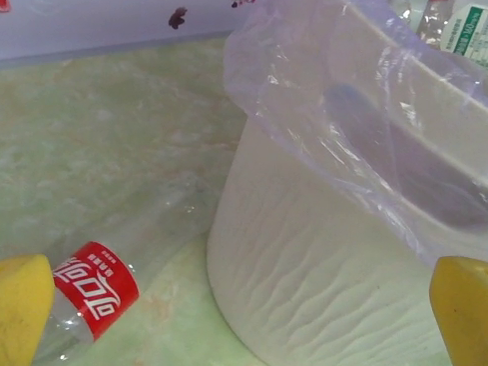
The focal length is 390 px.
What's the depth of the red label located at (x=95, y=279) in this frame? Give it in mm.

282 mm.

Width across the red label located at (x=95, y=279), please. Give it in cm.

4.3 cm.

